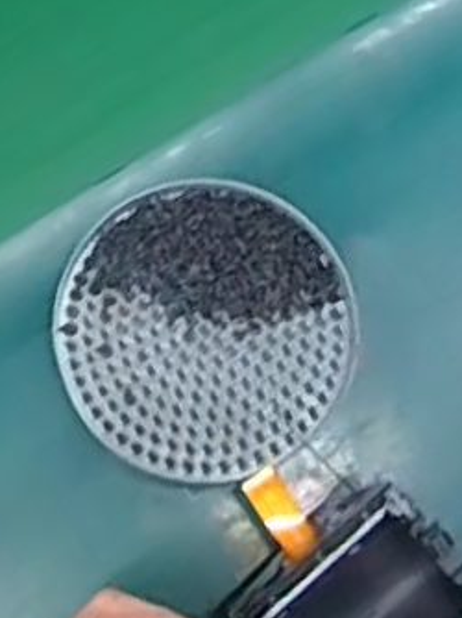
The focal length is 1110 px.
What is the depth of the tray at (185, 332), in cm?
43.6
